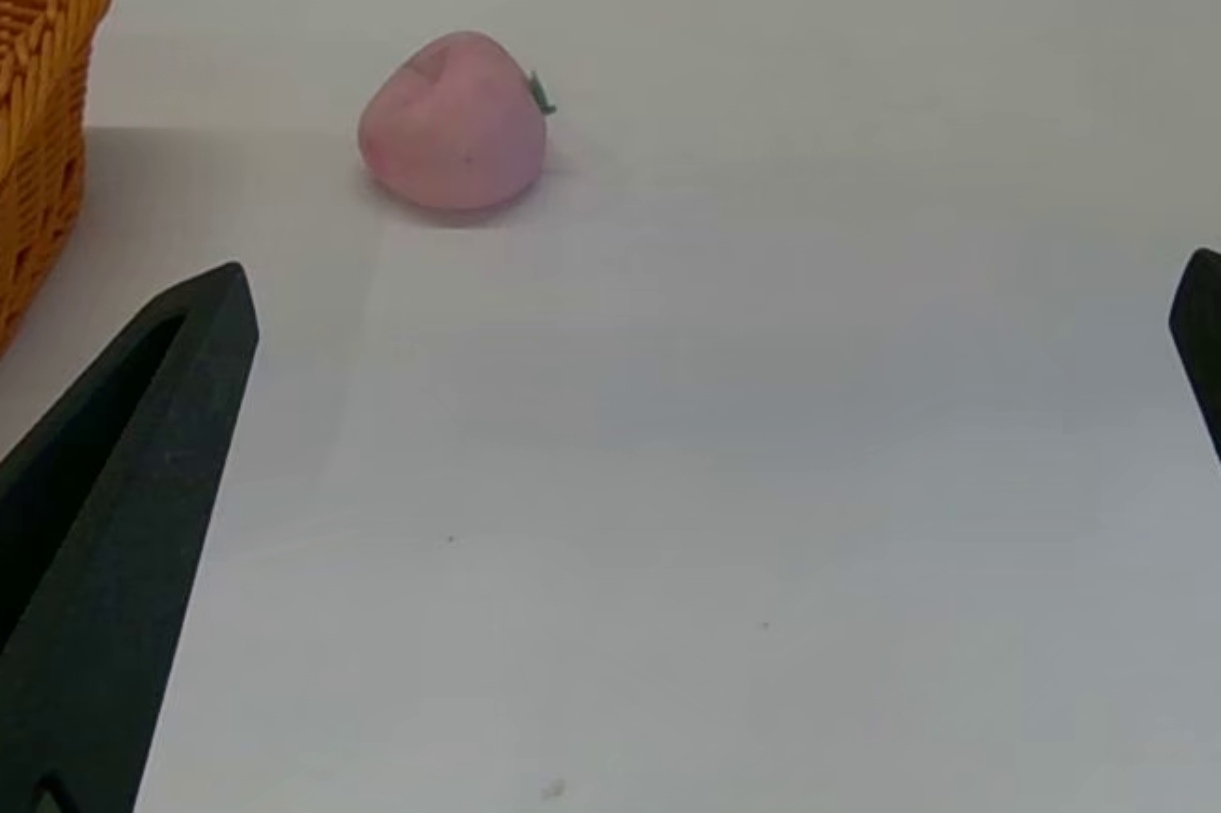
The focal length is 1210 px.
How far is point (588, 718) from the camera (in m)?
0.28
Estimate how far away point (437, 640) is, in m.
0.29
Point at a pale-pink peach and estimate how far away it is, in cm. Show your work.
Position in the image: (453, 127)
Edge pixels: (391, 191), (524, 74)
Apparent size = sqrt((524 - 391)^2 + (191 - 74)^2) = 177 px
Physical size: about 6.1 cm
Depth = focal length * physical size / apparent size = 1210 * 6.1 / 177 = 41.7 cm
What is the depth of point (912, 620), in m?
0.29
